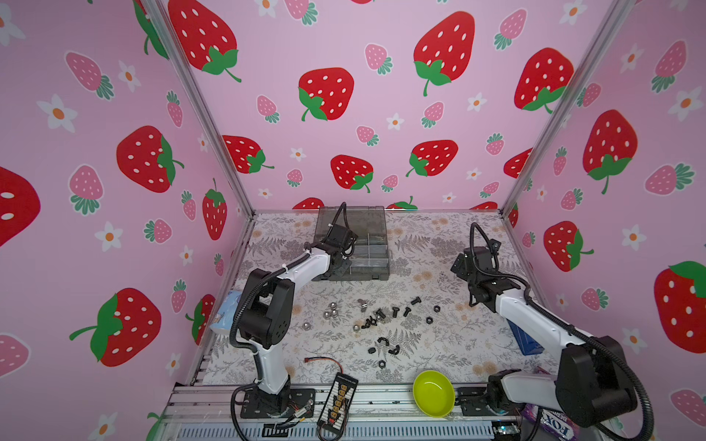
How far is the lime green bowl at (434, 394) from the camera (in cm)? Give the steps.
Edge pixels: (412, 394), (455, 394)
True size: about 11.7 cm
Size in pixels = 455 - 412 = 43 px
Focal length: about 270 px
Distance = focal length * true size / size in pixels = 270 * 11.7 / 43 = 73.5 cm
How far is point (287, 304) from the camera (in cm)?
51.4
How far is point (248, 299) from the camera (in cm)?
44.4
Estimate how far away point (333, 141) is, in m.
1.00
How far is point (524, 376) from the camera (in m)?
0.61
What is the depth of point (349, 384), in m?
0.77
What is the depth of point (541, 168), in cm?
104.7
